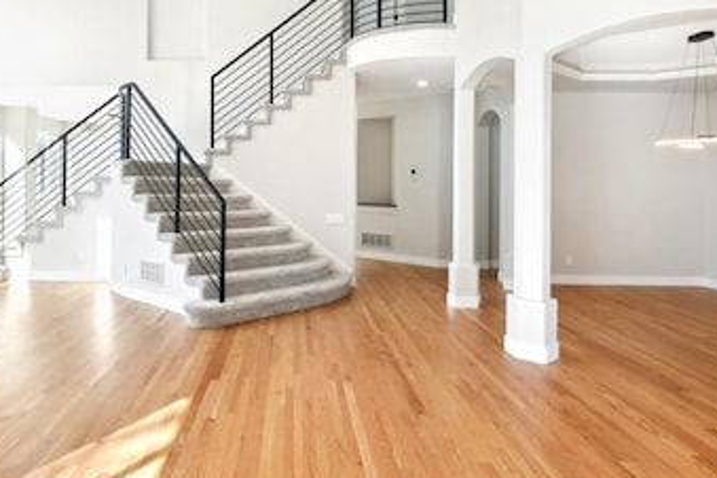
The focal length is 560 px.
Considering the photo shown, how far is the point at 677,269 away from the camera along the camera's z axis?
8319 mm

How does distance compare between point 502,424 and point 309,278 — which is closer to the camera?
point 502,424

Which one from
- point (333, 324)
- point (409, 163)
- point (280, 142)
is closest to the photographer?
point (333, 324)

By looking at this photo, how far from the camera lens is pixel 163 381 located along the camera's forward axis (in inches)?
149

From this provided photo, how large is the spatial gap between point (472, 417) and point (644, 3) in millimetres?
3027

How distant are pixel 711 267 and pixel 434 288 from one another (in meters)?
3.63

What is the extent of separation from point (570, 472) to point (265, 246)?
4463 mm

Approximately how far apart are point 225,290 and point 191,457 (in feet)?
9.03

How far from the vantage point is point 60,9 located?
25.6ft

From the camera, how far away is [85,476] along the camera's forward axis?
258cm

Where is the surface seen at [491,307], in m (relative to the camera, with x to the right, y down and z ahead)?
(1.39, 0.71, 6.59)

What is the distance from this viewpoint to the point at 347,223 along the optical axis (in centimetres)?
765

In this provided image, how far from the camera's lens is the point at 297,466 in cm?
283

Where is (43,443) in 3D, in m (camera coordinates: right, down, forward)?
(-1.67, 1.07, 2.85)

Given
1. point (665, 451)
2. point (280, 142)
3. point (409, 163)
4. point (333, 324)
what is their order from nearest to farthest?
point (665, 451)
point (333, 324)
point (280, 142)
point (409, 163)

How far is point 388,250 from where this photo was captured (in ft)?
33.7

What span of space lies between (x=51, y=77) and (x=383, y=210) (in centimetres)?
605

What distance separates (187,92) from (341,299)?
416cm

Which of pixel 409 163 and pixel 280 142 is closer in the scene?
pixel 280 142

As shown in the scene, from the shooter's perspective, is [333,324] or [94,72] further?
[94,72]

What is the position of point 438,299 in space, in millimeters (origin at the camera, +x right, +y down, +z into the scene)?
(875, 668, 6989)

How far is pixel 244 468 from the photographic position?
277cm

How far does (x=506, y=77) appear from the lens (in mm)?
6757
